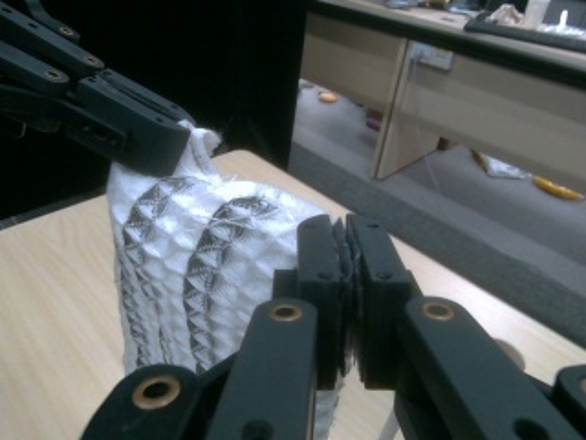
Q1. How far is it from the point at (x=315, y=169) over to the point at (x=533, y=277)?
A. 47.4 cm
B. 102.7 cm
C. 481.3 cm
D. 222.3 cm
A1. B

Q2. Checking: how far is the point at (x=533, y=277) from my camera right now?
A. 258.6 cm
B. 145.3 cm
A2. B

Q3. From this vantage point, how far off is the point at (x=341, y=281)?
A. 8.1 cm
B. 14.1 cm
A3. A

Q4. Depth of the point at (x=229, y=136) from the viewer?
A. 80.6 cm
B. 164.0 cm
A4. B

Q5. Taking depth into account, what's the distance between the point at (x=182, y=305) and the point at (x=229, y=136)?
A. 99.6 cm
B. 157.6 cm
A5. B

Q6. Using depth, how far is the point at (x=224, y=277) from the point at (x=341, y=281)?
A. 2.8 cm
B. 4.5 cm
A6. B

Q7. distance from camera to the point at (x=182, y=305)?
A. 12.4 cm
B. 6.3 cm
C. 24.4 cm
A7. A

